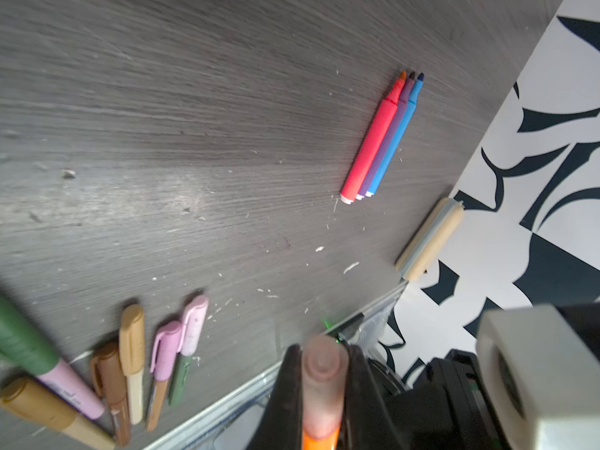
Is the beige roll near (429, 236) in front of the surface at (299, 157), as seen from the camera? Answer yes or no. no
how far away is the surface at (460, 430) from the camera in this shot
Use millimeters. It's about 112 millimeters away.
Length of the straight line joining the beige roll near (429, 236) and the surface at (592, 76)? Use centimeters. That's roughly 36.7 centimeters.
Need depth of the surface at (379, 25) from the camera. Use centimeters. Roughly 18.3 centimeters from the viewpoint.
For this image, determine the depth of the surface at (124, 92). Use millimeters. 121 millimeters from the camera.
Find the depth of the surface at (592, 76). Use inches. About 15.2 inches.
